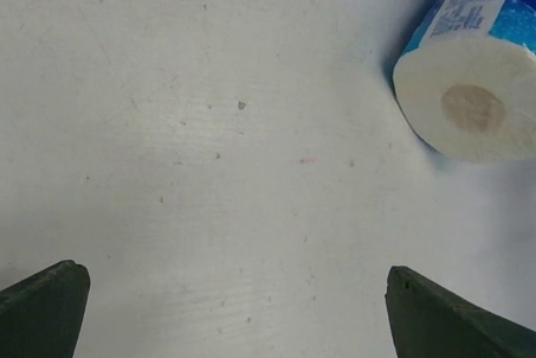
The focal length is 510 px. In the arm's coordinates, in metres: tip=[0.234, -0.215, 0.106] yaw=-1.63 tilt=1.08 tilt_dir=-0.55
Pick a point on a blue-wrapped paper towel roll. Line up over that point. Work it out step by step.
Blue-wrapped paper towel roll: at (492, 66)
Going straight down, the gripper lands at: (95, 256)
Gap right in the picture ≈ 0.202 m
Gap up in the picture ≈ 0.105 m
Picture right, in the arm's axes = (cos(yaw), sin(yaw)) = (cos(-1.63), sin(-1.63)) = (-0.059, -0.998)
Picture up, in the arm's axes = (-sin(yaw), cos(yaw)) = (0.998, -0.059)
Move = gap right × picture right + gap up × picture up = 0.202 × (-0.059, -0.998) + 0.105 × (0.998, -0.059) = (0.093, -0.208) m
New position = tip + move = (0.234, -0.215) + (0.093, -0.208) = (0.327, -0.423) m
Distance to move = √(0.093² + (-0.208)²) = 0.228 m
Already lined up (within 0.02 m)? 0.228 ≥ 0.02, so no
